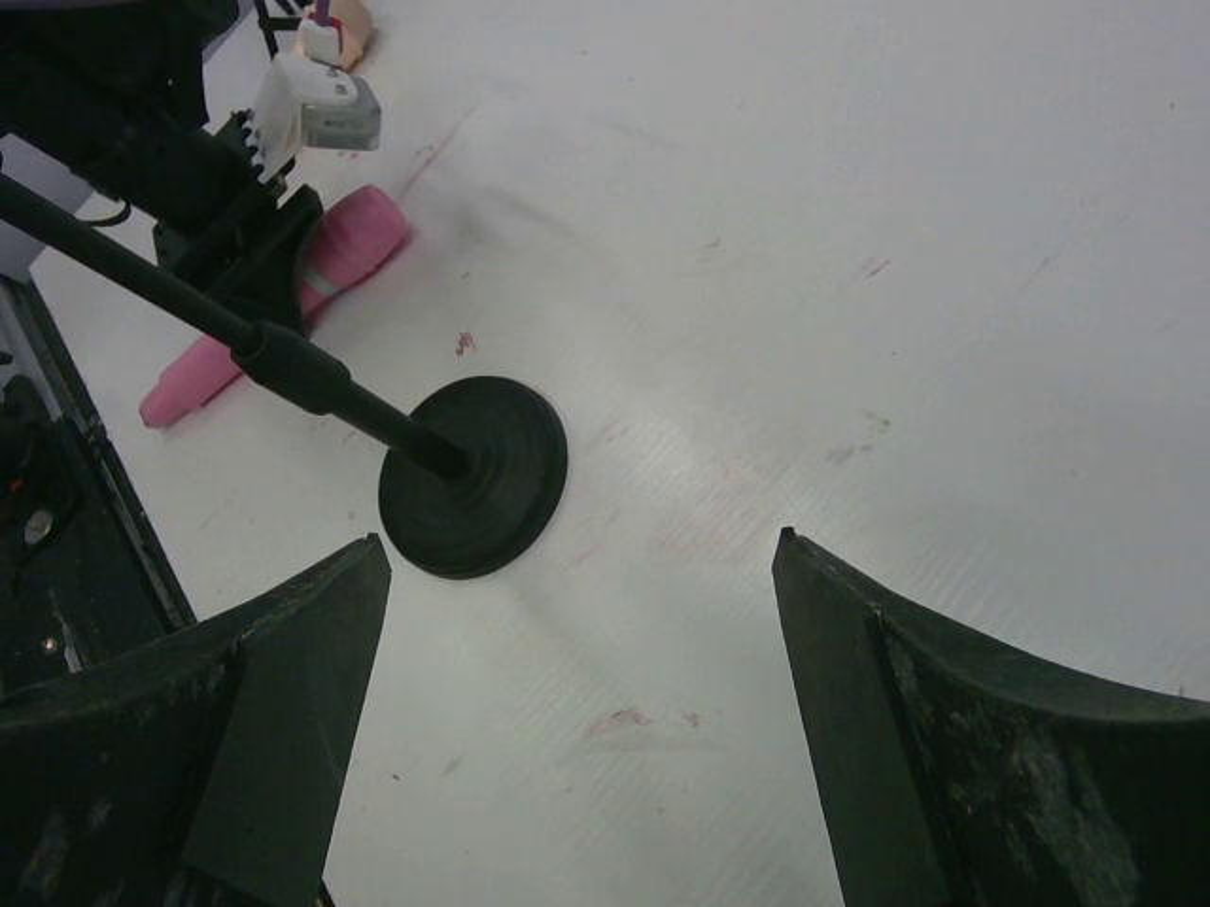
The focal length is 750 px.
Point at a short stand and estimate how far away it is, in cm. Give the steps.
Position in the image: (460, 528)
Opposite edges: (417, 566), (530, 389)
Size in pixels = sqrt((530 - 417)^2 + (566 - 389)^2) = 210 px
True size: about 10.6 cm
Distance = focal length * true size / size in pixels = 750 * 10.6 / 210 = 37.9 cm
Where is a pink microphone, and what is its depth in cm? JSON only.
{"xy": [363, 227], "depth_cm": 46.0}
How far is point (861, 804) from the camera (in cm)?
10.0
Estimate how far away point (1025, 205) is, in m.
0.32
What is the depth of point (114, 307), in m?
0.63
